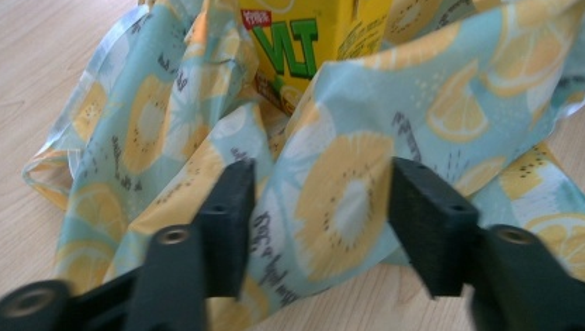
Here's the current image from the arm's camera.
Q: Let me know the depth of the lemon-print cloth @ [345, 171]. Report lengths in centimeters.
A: ~9.4 centimeters
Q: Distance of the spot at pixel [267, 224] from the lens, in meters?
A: ~0.088 meters
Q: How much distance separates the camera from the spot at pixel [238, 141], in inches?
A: ~4.6 inches
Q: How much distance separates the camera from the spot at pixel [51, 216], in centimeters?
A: ~18.0 centimeters
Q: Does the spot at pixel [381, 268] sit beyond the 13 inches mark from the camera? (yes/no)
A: no
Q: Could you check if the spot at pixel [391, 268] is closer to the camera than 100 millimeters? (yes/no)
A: no
